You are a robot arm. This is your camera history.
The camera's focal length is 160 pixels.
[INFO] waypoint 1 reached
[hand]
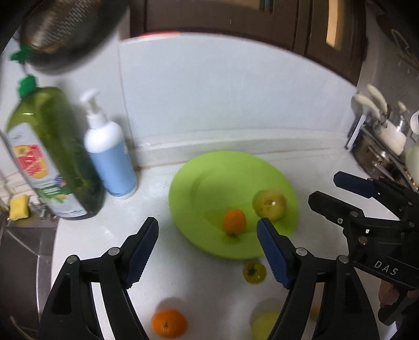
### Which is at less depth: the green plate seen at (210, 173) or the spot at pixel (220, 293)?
spot at pixel (220, 293)

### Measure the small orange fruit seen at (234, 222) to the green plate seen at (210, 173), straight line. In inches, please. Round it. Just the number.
5

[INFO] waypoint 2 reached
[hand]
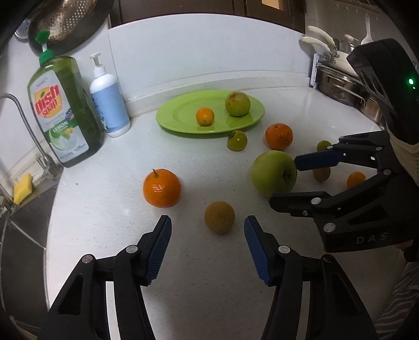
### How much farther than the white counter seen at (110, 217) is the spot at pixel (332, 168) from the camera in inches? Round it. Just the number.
1

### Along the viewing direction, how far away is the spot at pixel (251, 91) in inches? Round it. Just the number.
17

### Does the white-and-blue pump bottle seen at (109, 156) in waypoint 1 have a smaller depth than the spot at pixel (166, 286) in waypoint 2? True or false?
false

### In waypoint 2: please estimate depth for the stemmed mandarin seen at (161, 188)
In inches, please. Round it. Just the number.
6

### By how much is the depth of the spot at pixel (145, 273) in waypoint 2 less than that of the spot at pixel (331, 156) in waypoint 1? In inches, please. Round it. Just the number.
14

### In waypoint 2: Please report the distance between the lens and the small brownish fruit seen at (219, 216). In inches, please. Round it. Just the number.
5

